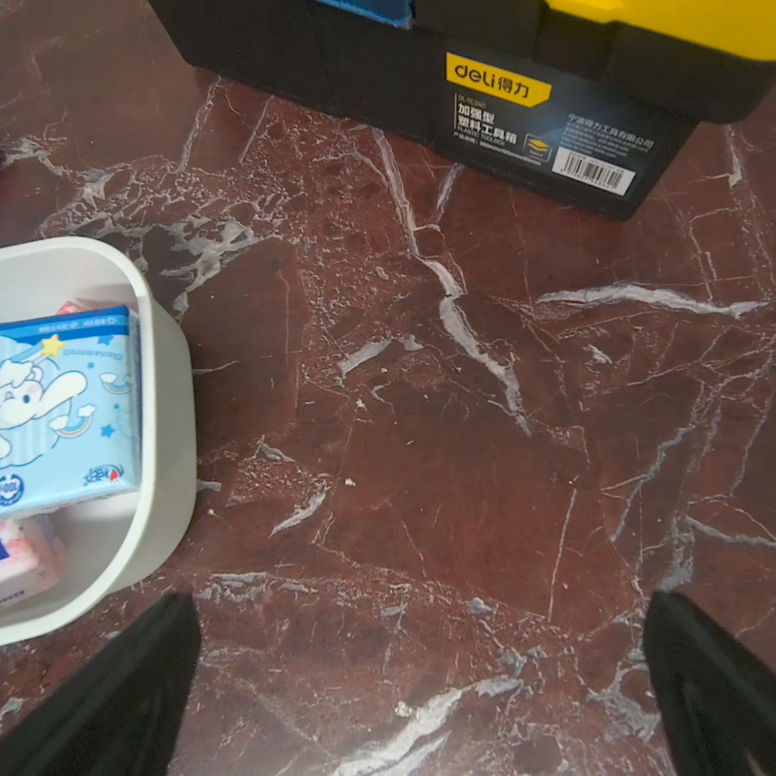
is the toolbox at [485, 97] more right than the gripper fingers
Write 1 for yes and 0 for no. 1
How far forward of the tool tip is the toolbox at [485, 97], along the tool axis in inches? 8
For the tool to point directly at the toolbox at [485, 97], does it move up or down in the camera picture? up
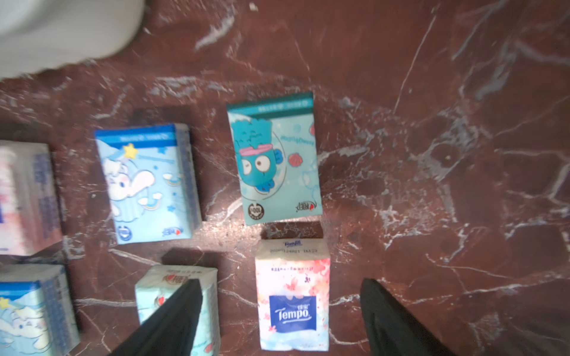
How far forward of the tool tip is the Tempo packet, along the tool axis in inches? 1
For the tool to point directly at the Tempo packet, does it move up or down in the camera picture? down
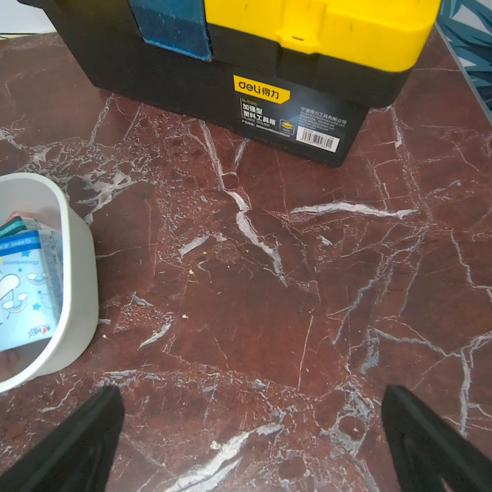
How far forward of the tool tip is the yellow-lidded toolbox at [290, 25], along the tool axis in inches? 6
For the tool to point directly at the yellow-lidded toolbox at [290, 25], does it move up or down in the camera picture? up
